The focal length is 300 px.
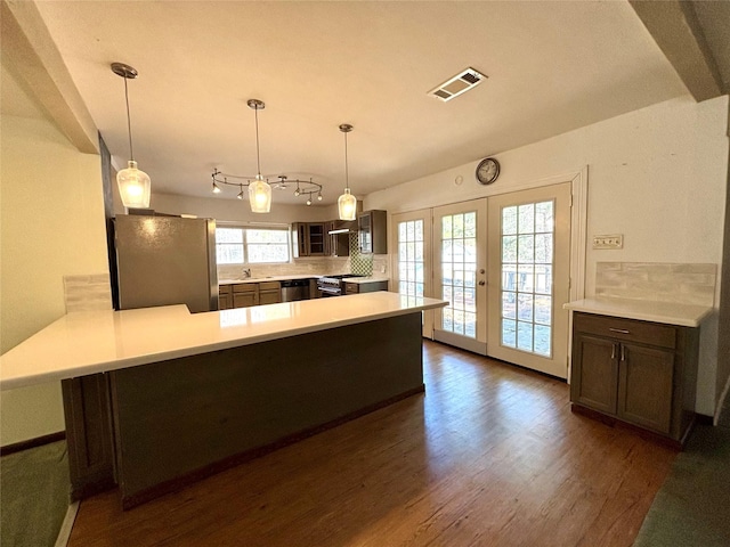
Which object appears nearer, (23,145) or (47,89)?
(47,89)

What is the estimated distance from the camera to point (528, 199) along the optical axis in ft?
10.1

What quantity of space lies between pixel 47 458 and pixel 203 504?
136 cm

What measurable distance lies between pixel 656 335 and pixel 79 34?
141 inches

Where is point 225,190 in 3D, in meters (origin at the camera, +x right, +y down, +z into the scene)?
(-2.18, -1.29, 4.73)

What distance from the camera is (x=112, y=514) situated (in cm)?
154

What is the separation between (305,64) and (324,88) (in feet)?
0.85

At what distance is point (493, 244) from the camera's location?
134 inches

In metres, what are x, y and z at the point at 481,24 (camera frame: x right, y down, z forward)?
(0.54, -1.15, 1.40)

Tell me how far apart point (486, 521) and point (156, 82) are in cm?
298

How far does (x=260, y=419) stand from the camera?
6.47ft

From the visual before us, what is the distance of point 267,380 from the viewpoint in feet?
6.55

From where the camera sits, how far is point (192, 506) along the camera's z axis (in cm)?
158

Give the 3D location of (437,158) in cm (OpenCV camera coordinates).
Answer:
(82, -130, 343)

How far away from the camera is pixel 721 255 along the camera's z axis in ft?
6.72

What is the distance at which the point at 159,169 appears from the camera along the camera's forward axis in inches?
139

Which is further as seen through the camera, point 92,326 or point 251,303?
point 251,303

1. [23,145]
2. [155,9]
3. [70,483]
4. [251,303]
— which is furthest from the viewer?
[251,303]

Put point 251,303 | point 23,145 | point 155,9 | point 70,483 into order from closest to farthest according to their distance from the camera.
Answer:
point 155,9, point 70,483, point 23,145, point 251,303

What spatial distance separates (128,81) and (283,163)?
1731 mm

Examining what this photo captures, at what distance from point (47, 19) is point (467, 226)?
141 inches

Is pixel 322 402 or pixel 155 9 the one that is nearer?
pixel 155 9

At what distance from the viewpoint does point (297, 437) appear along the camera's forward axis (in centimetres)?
211
